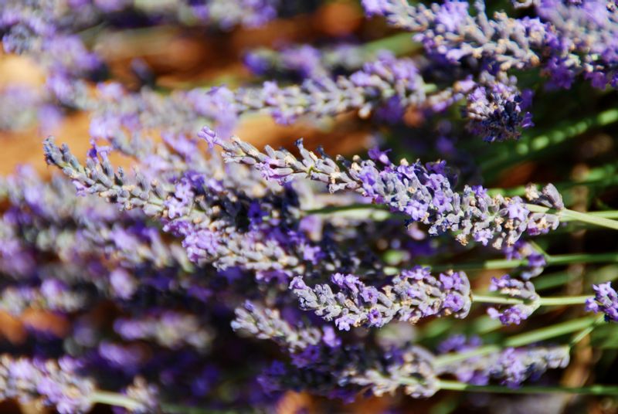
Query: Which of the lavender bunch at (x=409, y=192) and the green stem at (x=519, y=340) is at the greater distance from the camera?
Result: The green stem, it's more distant.
